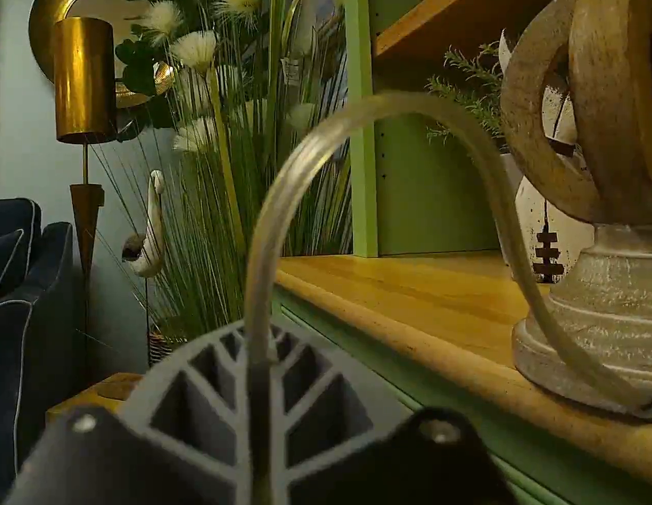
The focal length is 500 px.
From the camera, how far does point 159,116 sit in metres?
1.953

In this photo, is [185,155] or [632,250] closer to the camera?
[632,250]

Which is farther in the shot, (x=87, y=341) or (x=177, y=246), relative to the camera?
(x=87, y=341)

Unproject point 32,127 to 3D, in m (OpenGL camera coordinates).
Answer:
(-1.264, 0.523, -1.948)

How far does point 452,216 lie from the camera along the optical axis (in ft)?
2.623

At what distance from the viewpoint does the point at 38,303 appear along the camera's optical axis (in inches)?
51.17

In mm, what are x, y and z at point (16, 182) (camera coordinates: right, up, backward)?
(-1325, 282, -1949)

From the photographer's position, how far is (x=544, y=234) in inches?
17.48

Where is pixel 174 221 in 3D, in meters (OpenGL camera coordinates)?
(-0.401, 0.076, -1.301)

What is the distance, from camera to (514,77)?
8.59 inches

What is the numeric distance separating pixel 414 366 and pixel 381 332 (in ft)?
0.107

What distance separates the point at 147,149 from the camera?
2.155 meters

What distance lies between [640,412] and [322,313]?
1.220ft

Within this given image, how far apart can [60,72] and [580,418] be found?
5.897 feet

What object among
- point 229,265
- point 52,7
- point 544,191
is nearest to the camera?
point 544,191

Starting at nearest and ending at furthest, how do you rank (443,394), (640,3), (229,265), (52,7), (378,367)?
(640,3) < (443,394) < (378,367) < (229,265) < (52,7)

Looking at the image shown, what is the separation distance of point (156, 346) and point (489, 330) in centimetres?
163.2

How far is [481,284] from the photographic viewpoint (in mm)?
466

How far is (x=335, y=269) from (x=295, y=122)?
2.143ft

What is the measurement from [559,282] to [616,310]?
4.4 centimetres

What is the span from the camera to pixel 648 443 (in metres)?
0.148

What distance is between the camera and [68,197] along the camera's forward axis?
6.711 feet
